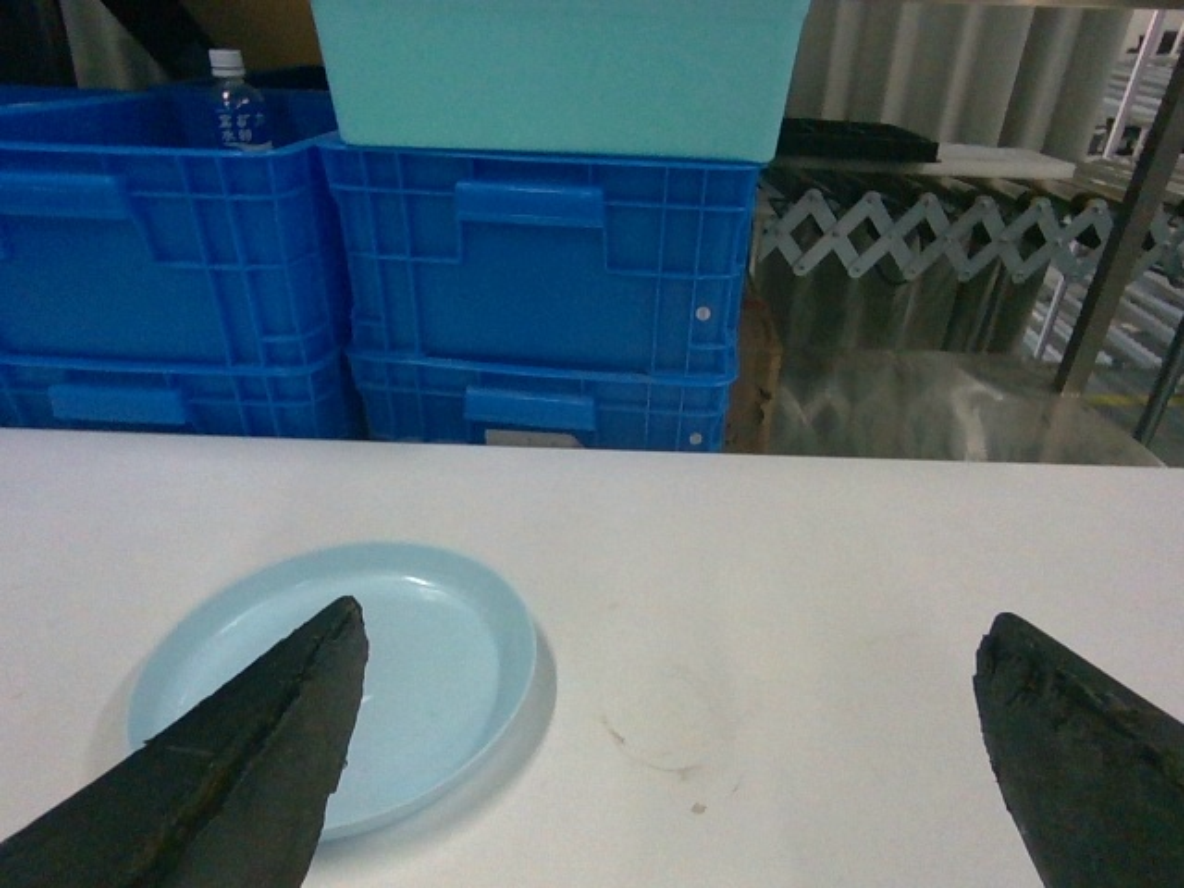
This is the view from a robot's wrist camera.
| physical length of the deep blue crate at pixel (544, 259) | 0.296 m |
